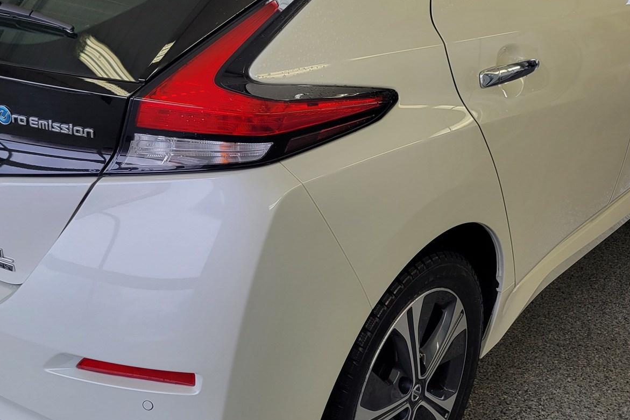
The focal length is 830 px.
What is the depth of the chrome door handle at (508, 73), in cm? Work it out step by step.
Edge pixels: (479, 80), (538, 66)
True size ≈ 12.6 cm
Size in the image = √((538 − 479)² + (80 − 66)²) = 61 px
Distance = focal length × true size ÷ size in the image = 830 × 12.6 ÷ 61 = 171.4 cm
